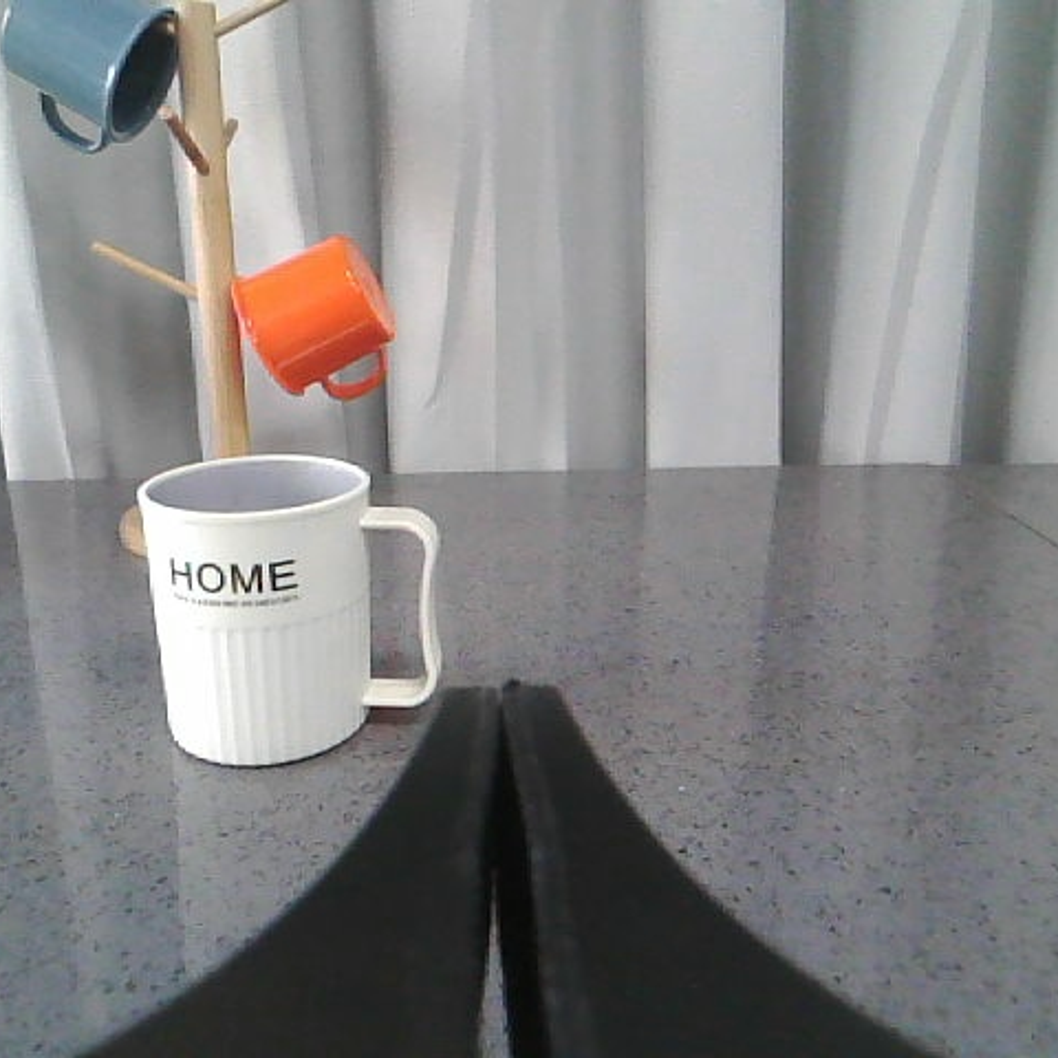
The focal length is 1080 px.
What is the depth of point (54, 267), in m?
0.73
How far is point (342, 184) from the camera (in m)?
0.73
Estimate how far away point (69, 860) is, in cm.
34.4
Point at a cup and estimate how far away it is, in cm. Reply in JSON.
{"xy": [254, 538], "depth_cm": 36.5}
